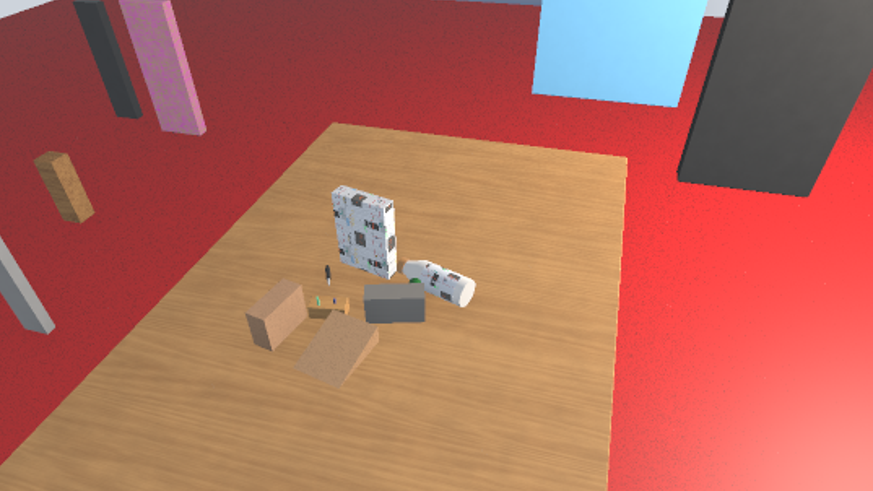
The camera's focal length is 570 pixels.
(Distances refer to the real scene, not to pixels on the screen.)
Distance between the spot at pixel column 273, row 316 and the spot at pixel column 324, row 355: 10 centimetres
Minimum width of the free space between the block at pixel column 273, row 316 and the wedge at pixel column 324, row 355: 5 centimetres
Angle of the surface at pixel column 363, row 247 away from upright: 0°
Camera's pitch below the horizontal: 36°
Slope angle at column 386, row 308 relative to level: 89°
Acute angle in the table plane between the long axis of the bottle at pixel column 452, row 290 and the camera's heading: 56°
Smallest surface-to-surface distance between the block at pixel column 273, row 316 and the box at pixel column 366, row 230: 15 centimetres
